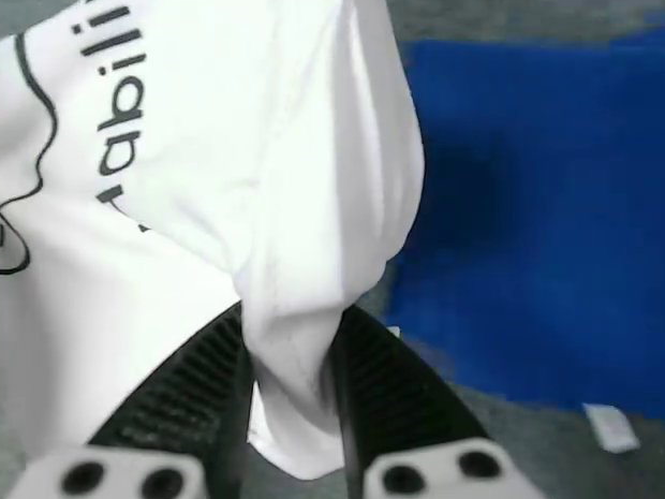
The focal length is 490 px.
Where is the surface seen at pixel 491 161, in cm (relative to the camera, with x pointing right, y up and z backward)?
(7.0, 3.8, -21.3)

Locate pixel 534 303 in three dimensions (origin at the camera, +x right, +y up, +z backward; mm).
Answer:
(88, -23, -215)

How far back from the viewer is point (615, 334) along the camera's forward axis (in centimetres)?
20.5

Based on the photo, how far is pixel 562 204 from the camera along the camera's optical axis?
0.205 metres

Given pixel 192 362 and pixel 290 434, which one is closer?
pixel 192 362

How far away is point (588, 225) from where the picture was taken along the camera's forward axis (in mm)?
202

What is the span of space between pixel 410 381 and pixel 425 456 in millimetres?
22

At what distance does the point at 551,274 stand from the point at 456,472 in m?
0.157

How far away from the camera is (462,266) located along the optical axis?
0.224 metres

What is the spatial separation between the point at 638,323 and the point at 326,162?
0.164m

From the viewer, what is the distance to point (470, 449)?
80 millimetres

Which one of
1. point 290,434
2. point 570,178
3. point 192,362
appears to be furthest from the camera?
point 570,178

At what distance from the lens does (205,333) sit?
11.3 cm

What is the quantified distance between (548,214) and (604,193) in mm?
22

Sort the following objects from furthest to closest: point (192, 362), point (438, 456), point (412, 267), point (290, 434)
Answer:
1. point (412, 267)
2. point (290, 434)
3. point (192, 362)
4. point (438, 456)

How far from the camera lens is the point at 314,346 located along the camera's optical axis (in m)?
0.119

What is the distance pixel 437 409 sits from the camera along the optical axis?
9.2 cm

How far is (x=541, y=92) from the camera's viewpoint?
0.200 metres

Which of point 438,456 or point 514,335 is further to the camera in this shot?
point 514,335

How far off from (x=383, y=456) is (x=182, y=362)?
0.046 m

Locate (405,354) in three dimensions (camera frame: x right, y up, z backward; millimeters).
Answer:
(16, -23, -107)

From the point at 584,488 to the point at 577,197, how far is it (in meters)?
0.140

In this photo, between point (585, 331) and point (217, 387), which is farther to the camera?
point (585, 331)
